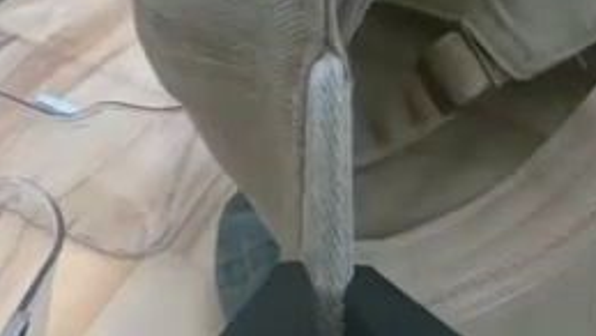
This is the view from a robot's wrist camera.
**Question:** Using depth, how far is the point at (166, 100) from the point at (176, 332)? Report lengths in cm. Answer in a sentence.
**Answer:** Measured in 3D, the distance from the point at (166, 100) to the point at (176, 332) is 19.6 centimetres.

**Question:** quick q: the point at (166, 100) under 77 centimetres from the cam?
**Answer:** yes

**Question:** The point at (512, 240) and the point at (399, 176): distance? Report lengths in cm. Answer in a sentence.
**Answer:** The straight-line distance between the point at (512, 240) and the point at (399, 176) is 3.7 centimetres.

